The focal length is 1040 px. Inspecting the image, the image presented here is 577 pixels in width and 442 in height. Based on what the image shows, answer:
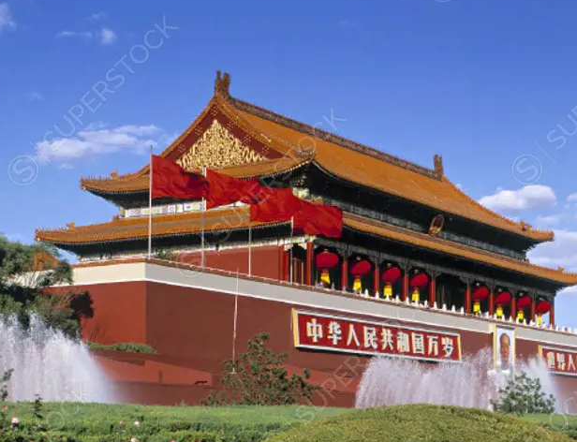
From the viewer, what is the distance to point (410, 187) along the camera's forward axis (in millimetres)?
37834

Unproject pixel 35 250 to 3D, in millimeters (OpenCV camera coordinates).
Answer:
(-6254, 738, 26194)

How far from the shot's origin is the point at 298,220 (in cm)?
2825

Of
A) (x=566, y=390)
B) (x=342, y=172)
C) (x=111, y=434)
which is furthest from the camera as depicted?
(x=566, y=390)

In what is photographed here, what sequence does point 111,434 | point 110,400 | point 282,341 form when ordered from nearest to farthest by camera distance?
1. point 111,434
2. point 110,400
3. point 282,341

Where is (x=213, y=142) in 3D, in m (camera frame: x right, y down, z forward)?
(-2.37, -2.46, 33.21)

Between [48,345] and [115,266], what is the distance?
3.25m

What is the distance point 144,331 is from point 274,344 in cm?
429

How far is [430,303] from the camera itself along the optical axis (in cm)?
3617

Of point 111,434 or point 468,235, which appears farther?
point 468,235

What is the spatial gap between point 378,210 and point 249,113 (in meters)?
5.30

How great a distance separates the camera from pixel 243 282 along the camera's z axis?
26261 mm

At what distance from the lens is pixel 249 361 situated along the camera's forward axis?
22114mm

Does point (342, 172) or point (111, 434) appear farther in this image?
point (342, 172)

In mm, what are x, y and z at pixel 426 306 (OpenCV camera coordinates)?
(4352, 2698, 32668)

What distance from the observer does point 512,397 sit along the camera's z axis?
864 inches

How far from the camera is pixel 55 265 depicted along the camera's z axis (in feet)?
82.1

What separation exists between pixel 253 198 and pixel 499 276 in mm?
15480

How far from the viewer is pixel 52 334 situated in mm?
23182

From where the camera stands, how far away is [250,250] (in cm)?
2840

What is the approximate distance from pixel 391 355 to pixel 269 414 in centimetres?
1604

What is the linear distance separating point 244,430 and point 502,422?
11.4 ft

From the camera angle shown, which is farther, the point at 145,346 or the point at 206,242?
the point at 206,242
